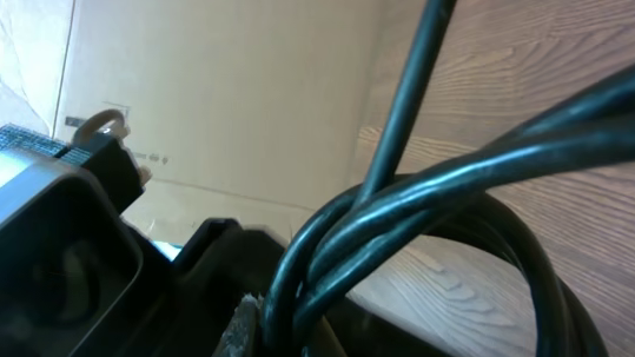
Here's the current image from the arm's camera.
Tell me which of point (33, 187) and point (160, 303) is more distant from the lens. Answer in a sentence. Point (160, 303) lies farther out.
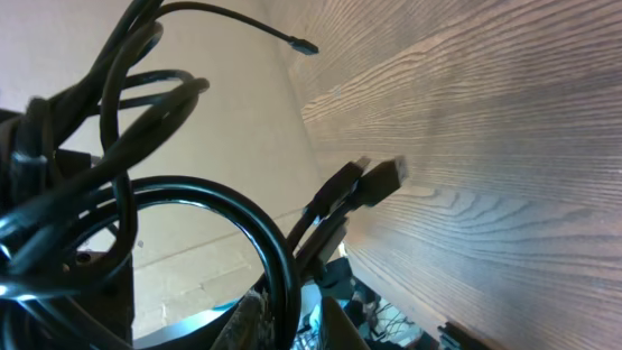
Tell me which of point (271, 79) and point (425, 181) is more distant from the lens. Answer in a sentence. Point (271, 79) lies farther out.
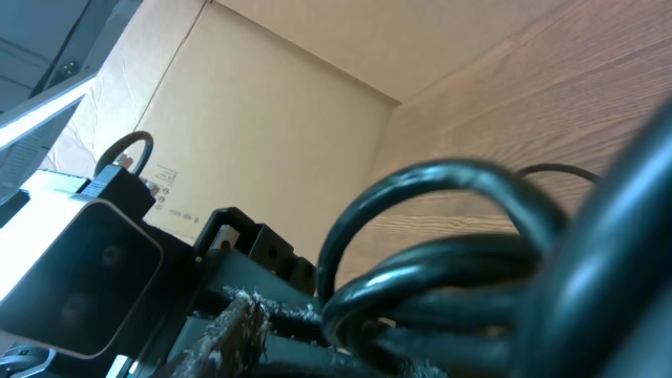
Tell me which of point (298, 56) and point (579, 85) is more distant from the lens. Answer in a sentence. Point (298, 56) lies farther out.
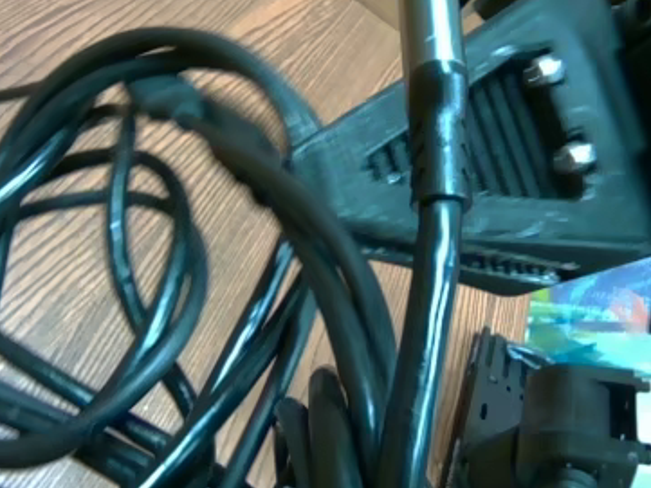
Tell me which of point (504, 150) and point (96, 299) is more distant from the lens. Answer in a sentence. Point (96, 299) lies farther out.
